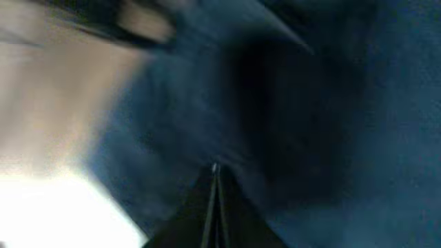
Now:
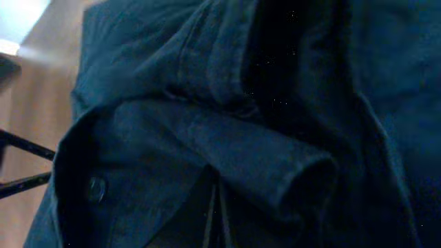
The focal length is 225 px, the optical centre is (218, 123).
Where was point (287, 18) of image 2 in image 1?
out of view
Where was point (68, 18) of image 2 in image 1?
out of view
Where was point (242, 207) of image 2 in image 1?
on the gripper
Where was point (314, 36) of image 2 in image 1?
out of view
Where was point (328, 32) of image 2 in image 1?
out of view
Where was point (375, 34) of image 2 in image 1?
out of view
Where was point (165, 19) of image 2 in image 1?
out of view
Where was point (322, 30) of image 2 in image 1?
out of view
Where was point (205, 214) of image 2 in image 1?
on the gripper
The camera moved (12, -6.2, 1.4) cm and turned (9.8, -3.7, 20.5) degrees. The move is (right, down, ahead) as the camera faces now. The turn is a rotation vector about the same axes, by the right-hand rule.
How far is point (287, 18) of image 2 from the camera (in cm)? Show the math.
Same point in image 1: out of view, so can't triangulate
Depth ≈ 10.8 cm
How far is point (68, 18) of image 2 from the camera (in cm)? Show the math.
Same point in image 1: out of view, so can't triangulate
Depth ≈ 30.8 cm
